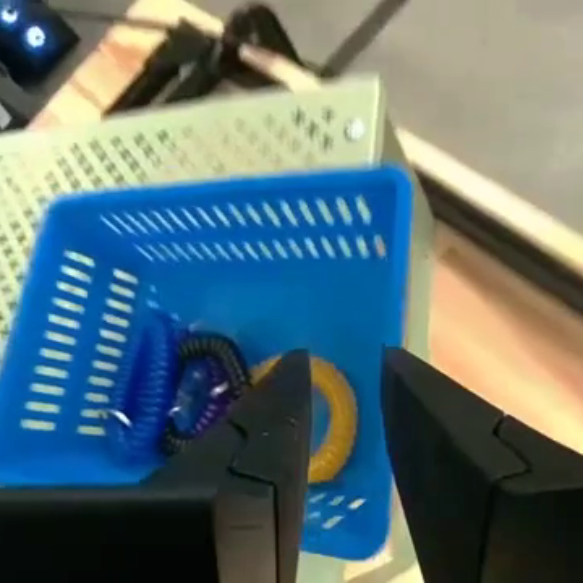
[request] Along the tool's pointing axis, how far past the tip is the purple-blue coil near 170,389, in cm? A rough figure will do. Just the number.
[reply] 9
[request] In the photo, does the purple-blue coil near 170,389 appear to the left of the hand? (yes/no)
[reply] yes
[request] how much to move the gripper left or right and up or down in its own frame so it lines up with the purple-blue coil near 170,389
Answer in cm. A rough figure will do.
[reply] 7 left, then 6 down
